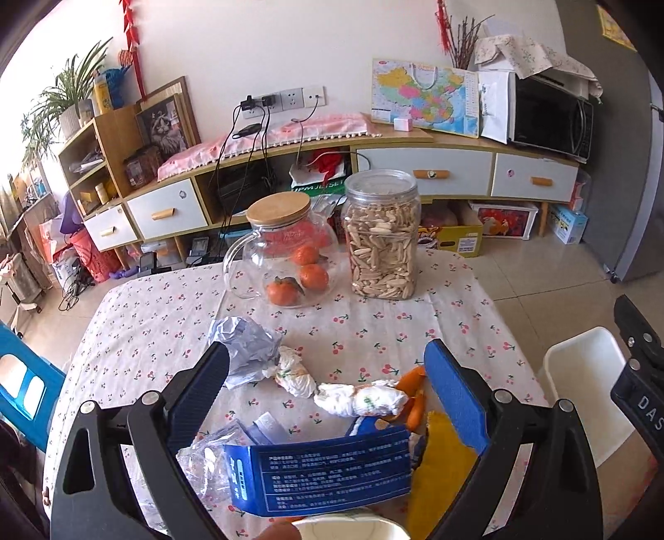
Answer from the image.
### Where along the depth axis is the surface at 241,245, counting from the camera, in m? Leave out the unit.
0.295

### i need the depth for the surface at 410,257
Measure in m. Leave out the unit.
0.290

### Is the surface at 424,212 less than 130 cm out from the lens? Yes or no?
Yes

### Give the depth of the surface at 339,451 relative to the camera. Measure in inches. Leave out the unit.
5.5

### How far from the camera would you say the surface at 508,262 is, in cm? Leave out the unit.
78.4

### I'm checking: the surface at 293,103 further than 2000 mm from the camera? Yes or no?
No

